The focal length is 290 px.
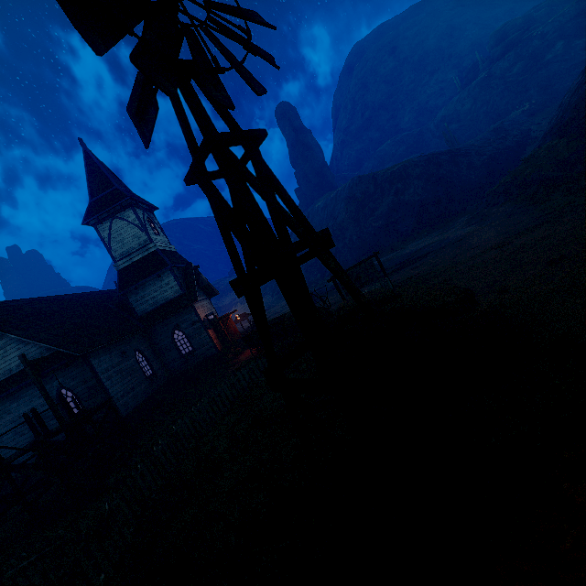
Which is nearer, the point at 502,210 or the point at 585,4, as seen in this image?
the point at 502,210

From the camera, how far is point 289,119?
75.6m

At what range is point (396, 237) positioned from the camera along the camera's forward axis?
38188 mm

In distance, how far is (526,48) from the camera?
50156 millimetres

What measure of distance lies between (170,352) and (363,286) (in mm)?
14543

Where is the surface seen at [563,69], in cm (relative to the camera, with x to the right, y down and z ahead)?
(4109, -3400, 4450)

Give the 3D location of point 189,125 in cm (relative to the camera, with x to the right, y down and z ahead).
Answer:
(-141, -227, 399)

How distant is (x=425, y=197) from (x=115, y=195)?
34.2m

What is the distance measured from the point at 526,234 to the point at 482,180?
27.0 m

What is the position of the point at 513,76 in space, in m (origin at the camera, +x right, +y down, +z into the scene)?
(38.35, -37.72, 51.03)

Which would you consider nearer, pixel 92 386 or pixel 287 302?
pixel 287 302

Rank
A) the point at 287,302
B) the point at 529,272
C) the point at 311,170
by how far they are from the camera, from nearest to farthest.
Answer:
the point at 287,302 < the point at 529,272 < the point at 311,170

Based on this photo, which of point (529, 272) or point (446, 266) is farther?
point (446, 266)

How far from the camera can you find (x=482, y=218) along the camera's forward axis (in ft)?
78.5

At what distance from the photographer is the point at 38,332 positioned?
49.7 ft

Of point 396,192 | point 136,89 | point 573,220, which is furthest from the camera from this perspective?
point 396,192

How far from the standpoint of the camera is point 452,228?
2731 cm

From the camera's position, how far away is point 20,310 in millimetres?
17234

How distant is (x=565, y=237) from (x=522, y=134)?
138 ft

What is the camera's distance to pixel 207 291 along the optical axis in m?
25.0

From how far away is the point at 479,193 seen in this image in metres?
34.1

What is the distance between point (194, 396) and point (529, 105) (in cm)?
6356

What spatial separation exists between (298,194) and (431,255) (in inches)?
2488
